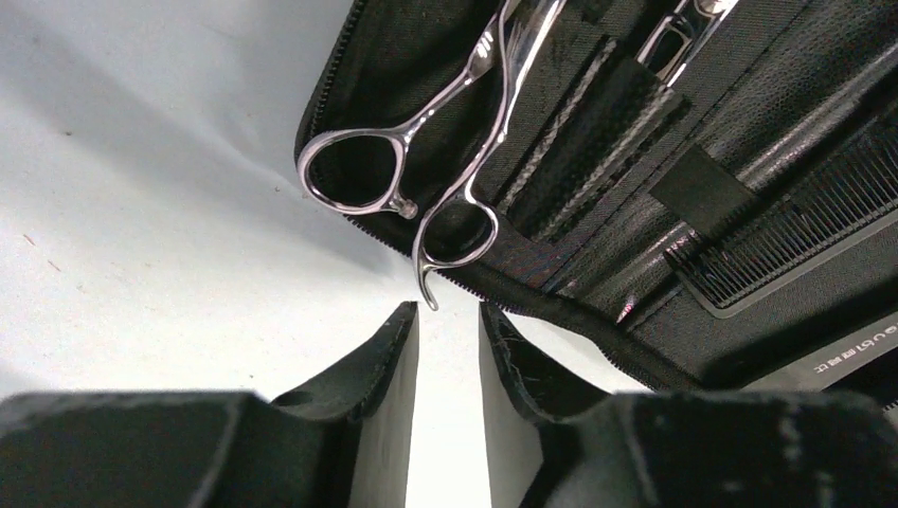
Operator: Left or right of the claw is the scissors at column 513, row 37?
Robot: Measured against the claw, the scissors at column 513, row 37 lies right.
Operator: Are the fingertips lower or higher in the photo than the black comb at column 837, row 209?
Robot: In the photo, the fingertips appear lower than the black comb at column 837, row 209.
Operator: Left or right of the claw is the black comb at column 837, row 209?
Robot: Measured against the claw, the black comb at column 837, row 209 lies right.
